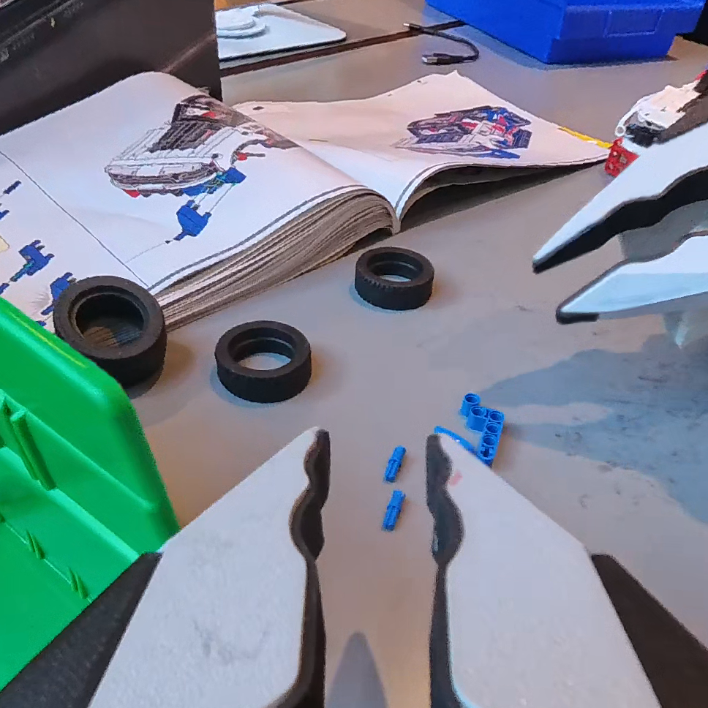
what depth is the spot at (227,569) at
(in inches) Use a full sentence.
Seen from the camera, the spot at (227,569) lies at a depth of 3.4 inches.

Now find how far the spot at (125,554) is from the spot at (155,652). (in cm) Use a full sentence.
A straight line from the spot at (155,652) to the spot at (125,554) would be 7.5 centimeters long.

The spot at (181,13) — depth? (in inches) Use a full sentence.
The spot at (181,13) is at a depth of 18.6 inches.

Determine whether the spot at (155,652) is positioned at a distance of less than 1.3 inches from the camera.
Nope.

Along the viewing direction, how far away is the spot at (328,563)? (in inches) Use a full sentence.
The spot at (328,563) appears at a camera distance of 7.8 inches.

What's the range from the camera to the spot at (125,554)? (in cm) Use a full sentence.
In camera coordinates, the spot at (125,554) has a depth of 13.9 centimeters.

